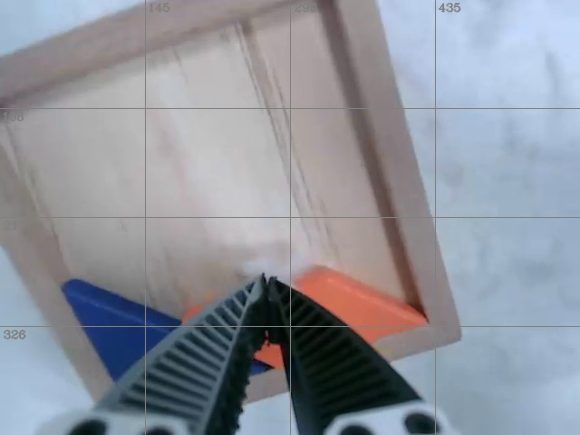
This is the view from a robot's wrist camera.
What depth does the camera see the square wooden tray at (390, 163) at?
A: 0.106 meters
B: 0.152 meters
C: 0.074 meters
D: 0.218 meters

A

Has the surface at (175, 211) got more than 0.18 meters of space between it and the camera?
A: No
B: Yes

A

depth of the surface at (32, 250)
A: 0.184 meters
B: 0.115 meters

B

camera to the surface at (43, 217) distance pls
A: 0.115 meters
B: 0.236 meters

A

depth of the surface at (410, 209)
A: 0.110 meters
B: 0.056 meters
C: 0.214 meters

A

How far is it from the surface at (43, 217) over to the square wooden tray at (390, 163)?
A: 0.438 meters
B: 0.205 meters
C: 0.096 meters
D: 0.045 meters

C

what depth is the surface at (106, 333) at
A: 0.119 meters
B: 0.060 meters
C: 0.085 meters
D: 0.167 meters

A

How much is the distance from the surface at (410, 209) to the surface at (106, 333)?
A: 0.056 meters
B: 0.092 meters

B

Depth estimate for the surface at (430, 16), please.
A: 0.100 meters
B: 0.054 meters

A

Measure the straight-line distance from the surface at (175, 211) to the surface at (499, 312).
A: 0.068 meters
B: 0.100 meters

B

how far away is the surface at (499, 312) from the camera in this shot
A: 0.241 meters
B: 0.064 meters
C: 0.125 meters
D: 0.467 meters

C

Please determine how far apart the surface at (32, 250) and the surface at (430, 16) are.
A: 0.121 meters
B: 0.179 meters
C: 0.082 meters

A

